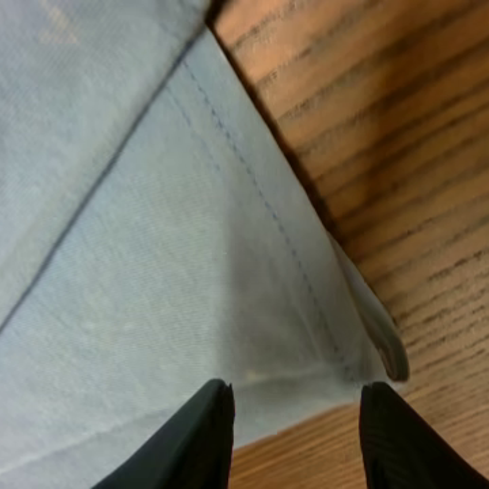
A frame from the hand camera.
Tell me how to nudge the arm so it's aiming right at the fabric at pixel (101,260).
1: right: 2.2 inches and up: 0.6 inches
2: left: 2.2 inches and up: 0.6 inches
Answer: 2
Given the gripper's current pointing direction, how far ahead of the fingertips is the fabric?
1: 0.9 inches
2: 1.5 inches
Answer: 2
